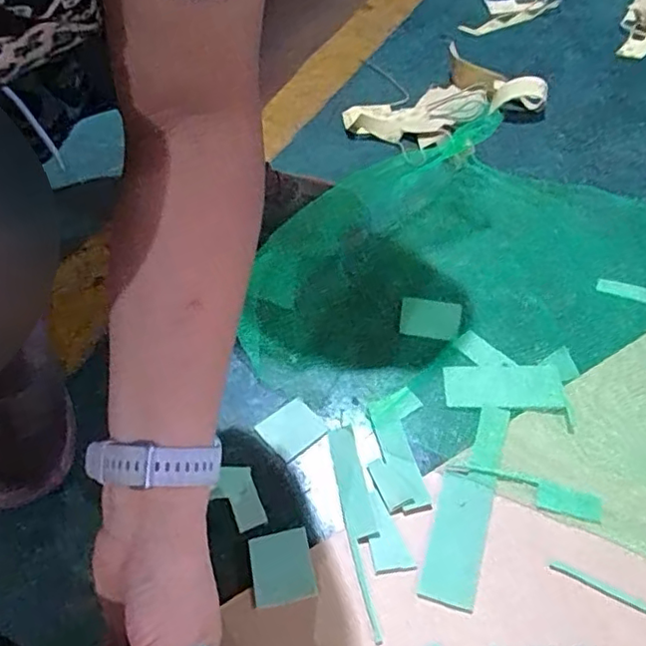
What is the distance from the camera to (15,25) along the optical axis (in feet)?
0.88

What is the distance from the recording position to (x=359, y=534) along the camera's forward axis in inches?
16.85

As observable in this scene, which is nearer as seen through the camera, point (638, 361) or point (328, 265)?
point (638, 361)

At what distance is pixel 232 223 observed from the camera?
1.086 ft

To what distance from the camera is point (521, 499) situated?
439 mm

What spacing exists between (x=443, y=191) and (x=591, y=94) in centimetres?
30.1

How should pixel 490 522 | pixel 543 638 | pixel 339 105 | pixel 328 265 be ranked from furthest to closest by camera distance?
pixel 339 105 > pixel 328 265 > pixel 490 522 > pixel 543 638

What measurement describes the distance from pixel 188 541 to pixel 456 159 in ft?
1.71

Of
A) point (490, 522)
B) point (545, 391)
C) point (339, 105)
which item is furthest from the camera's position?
point (339, 105)

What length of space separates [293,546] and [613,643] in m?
0.21

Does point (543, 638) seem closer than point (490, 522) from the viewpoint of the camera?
Yes

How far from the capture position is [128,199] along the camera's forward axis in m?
0.33

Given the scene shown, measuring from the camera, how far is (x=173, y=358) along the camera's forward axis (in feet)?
1.05

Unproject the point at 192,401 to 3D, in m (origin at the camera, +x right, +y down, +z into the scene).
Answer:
(-0.069, 0.042, 0.318)

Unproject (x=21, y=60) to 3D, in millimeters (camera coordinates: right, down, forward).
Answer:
(-143, -125, 285)

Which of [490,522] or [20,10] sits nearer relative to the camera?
[20,10]

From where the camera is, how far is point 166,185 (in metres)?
0.32

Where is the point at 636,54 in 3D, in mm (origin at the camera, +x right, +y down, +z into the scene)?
(436, -374, 834)

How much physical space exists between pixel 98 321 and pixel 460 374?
337 millimetres

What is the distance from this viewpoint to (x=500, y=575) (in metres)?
0.41

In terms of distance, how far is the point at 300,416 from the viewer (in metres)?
0.50

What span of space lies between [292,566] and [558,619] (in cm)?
17.8

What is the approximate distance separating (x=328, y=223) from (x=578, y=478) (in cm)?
32.4
